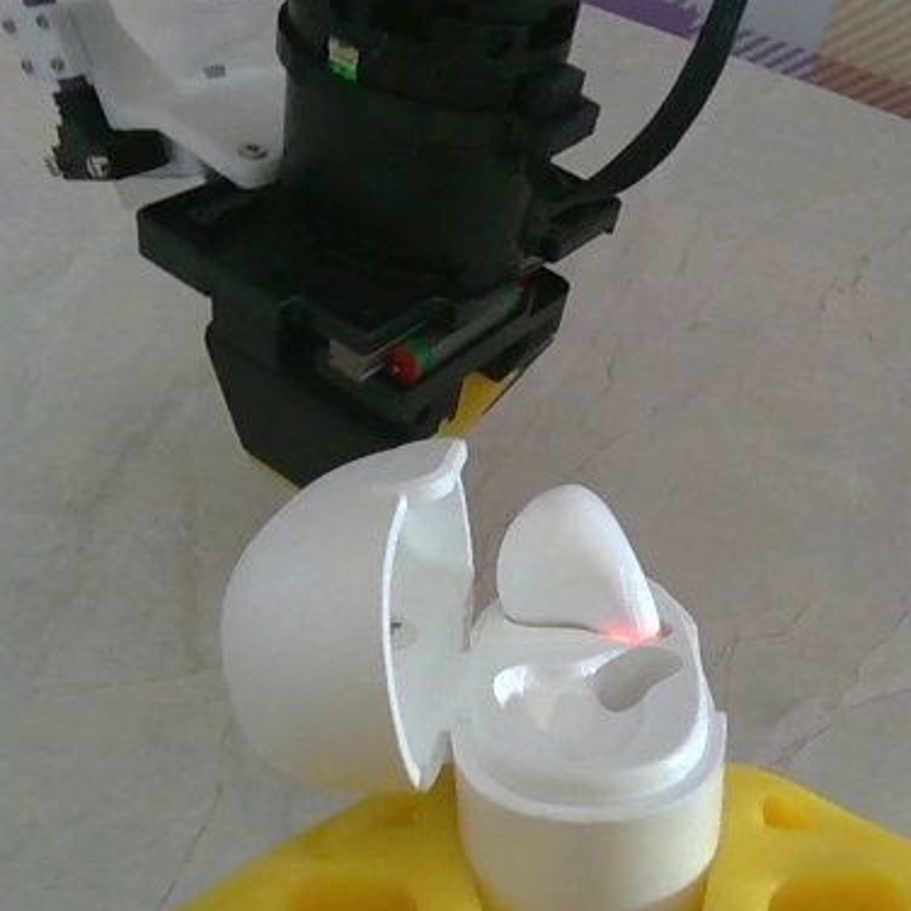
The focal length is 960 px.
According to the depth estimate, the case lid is 6 cm from the camera.
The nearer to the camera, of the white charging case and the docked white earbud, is the white charging case.
